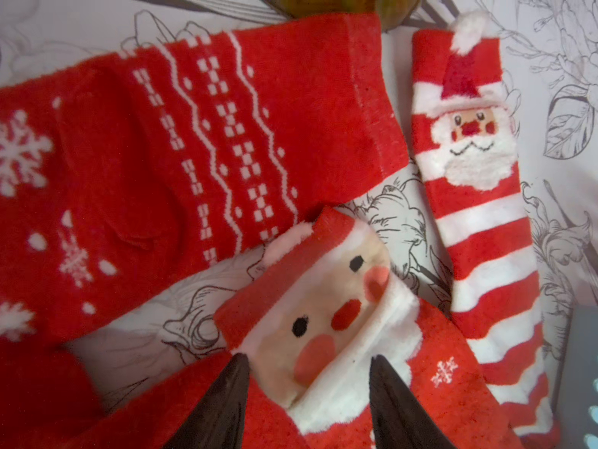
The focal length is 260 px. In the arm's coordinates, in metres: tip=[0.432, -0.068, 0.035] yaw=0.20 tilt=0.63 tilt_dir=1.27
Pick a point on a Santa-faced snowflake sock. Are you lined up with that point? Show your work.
Santa-faced snowflake sock: at (325, 309)
Going straight down, the gripper lands at: (300, 354)
Offset right in the image ≈ 0.011 m
Offset up in the image ≈ 0.016 m
Image right, in the arm's axes = (cos(yaw), sin(yaw)) = (cos(0.20), sin(0.20)) = (0.980, 0.199)
Image up, in the arm's axes = (-sin(yaw), cos(yaw)) = (-0.199, 0.980)
Move = offset right × image right + offset up × image up = 0.011 × (0.980, 0.199) + 0.016 × (-0.199, 0.980) = (0.008, 0.018) m
New position = tip + move = (0.432, -0.068) + (0.008, 0.018) = (0.440, -0.050) m
Distance to move = √(0.008² + 0.018²) = 0.01970 m
Lined up (within 0.02 m)? 0.01970 < 0.02, so yes
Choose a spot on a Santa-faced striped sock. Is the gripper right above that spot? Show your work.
Santa-faced striped sock: at (476, 221)
Going straight down, the gripper lands at: (300, 354)
Offset right in the image ≈ 0.098 m
Offset up in the image ≈ 0.055 m
Image right, in the arm's axes = (cos(yaw), sin(yaw)) = (cos(0.20), sin(0.20)) = (0.980, 0.199)
Image up, in the arm's axes = (-sin(yaw), cos(yaw)) = (-0.199, 0.980)
Move = offset right × image right + offset up × image up = 0.098 × (0.980, 0.199) + 0.055 × (-0.199, 0.980) = (0.085, 0.073) m
New position = tip + move = (0.432, -0.068) + (0.085, 0.073) = (0.517, 0.005) m
Distance to move = √(0.085² + 0.073²) = 0.112 m
Lined up (within 0.02 m)? 0.112 ≥ 0.02, so no
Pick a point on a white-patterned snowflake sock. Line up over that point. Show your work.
White-patterned snowflake sock: at (194, 138)
Going straight down, the gripper lands at: (300, 354)
Offset right in the image ≈ -0.044 m
Offset up in the image ≈ 0.081 m
Image right, in the arm's axes = (cos(yaw), sin(yaw)) = (cos(0.20), sin(0.20)) = (0.980, 0.199)
Image up, in the arm's axes = (-sin(yaw), cos(yaw)) = (-0.199, 0.980)
Move = offset right × image right + offset up × image up = -0.044 × (0.980, 0.199) + 0.081 × (-0.199, 0.980) = (-0.059, 0.071) m
New position = tip + move = (0.432, -0.068) + (-0.059, 0.071) = (0.373, 0.003) m
Distance to move = √((-0.059)² + 0.071²) = 0.092 m
Already lined up (within 0.02 m)? 0.092 ≥ 0.02, so no
